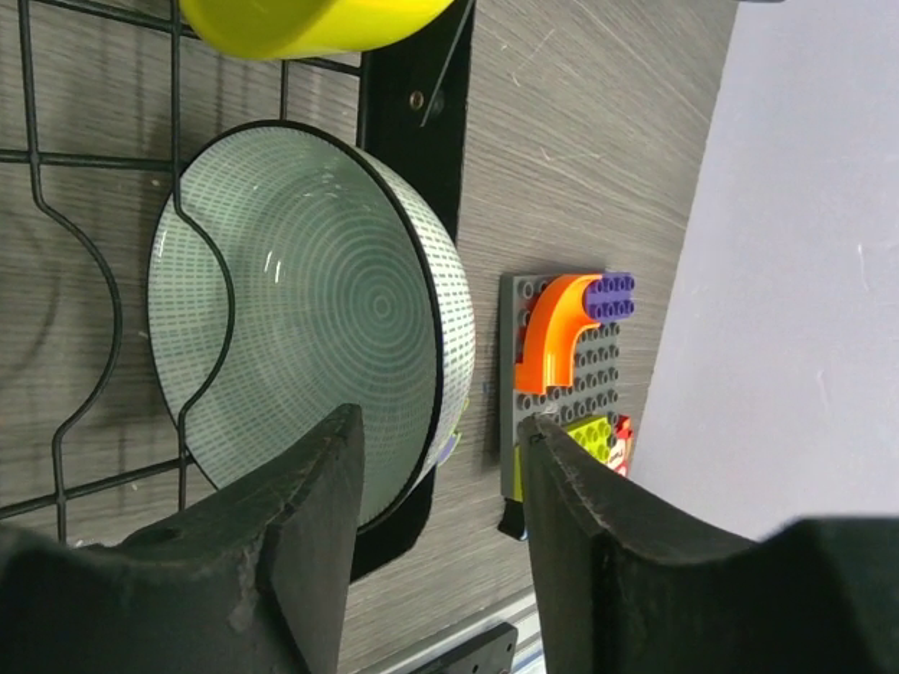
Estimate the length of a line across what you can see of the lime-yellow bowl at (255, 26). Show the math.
Real span: about 6.0 cm
Opposite edges: (193, 28), (421, 28)
Apparent span = 421 - 193 = 228 px
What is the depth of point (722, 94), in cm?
53.5
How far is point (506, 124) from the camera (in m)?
0.321
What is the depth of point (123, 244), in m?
0.192
